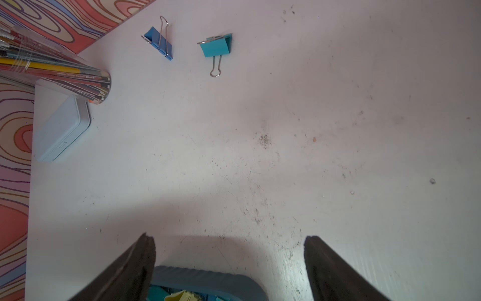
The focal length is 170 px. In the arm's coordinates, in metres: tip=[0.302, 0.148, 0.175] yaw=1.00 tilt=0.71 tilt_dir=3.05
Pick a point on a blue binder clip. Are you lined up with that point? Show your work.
Blue binder clip: at (154, 38)
Where the gripper would land if lowered straight down: (275, 205)
Gap right in the picture ≈ -0.208 m
Gap up in the picture ≈ 0.278 m
Picture right, in the arm's axes = (cos(yaw), sin(yaw)) = (cos(1.00), sin(1.00)) = (0.540, 0.841)
Picture up, in the arm's axes = (-sin(yaw), cos(yaw)) = (-0.841, 0.540)
Move = gap right × picture right + gap up × picture up = -0.208 × (0.540, 0.841) + 0.278 × (-0.841, 0.540) = (-0.346, -0.025) m
Target = tip + move = (0.302, 0.148) + (-0.346, -0.025) = (-0.044, 0.123) m
Distance to move = √((-0.346)² + (-0.025)²) = 0.347 m
Lined up (within 0.02 m)? 0.347 ≥ 0.02, so no
